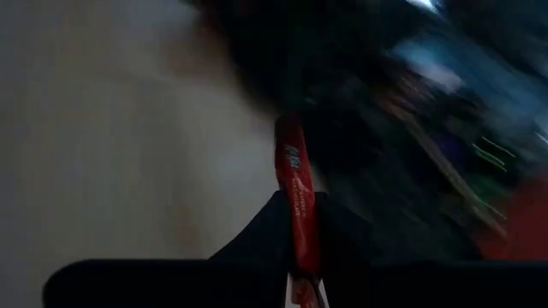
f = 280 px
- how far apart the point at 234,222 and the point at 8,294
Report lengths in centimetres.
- approx. 16.5 cm
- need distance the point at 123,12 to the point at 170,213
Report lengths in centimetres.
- approx. 28.7 cm
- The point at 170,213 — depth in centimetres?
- approx. 23.3 cm
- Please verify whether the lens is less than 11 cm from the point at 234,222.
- nope
